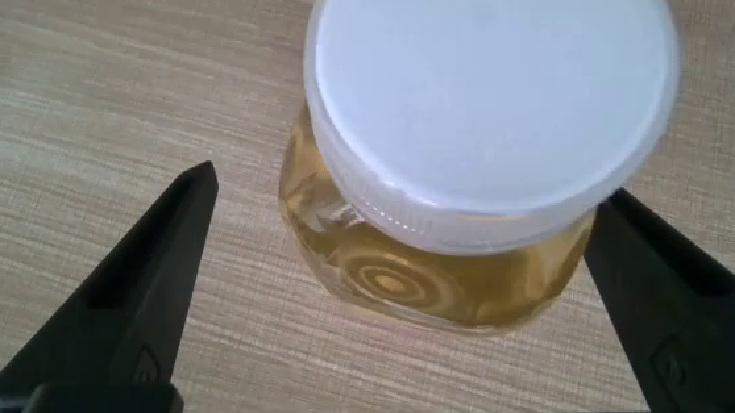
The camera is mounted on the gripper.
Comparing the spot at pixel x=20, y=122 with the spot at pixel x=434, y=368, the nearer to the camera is the spot at pixel x=434, y=368.
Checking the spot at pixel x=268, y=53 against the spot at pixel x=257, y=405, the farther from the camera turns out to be the spot at pixel x=268, y=53.
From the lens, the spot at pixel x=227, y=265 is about 21.0 cm away.
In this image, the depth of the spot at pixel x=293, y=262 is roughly 20.8 cm.
